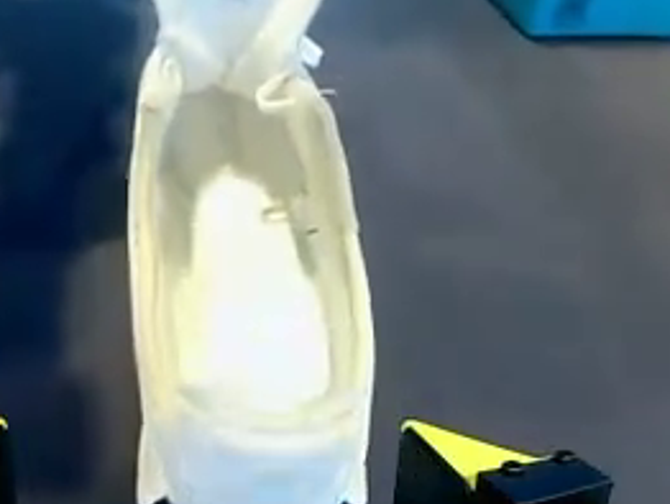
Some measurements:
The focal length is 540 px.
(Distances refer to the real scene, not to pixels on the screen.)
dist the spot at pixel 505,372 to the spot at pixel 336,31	10.9 inches
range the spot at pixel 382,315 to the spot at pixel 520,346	2.9 inches
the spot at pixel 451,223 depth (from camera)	11.7 inches
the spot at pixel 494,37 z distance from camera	16.2 inches
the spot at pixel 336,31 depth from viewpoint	15.4 inches
